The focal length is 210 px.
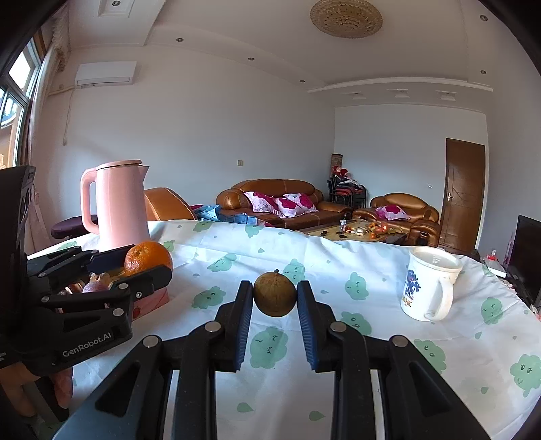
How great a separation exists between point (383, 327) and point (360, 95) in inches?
177.55

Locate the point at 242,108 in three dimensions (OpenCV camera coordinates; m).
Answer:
(-0.473, -1.911, 2.752)

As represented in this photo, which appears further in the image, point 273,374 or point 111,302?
point 273,374

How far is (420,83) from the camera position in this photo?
206.2 centimetres

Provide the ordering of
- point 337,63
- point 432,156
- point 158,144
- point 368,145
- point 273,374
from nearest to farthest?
point 273,374 → point 158,144 → point 337,63 → point 432,156 → point 368,145

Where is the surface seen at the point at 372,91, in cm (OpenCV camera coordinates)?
(189.5, -270.0, 294.6)

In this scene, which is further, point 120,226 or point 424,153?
point 424,153

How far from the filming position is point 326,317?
8.3 cm

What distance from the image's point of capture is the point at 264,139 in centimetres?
317.1

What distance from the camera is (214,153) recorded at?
105.15 inches

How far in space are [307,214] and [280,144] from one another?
1.41 metres

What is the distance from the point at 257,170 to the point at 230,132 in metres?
0.77

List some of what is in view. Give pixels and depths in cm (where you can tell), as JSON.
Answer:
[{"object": "tin", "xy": [152, 300]}, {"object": "orange", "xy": [148, 257], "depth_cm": 14.7}, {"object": "small brown round fruit", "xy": [275, 293], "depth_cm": 11.4}, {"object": "white mug", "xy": [429, 284], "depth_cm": 22.3}]

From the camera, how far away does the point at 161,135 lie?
2.11 meters

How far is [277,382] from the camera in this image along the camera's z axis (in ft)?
0.54

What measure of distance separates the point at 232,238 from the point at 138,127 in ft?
8.00

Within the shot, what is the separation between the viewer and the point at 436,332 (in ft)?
0.67

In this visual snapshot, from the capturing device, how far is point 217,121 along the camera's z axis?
255.9 cm
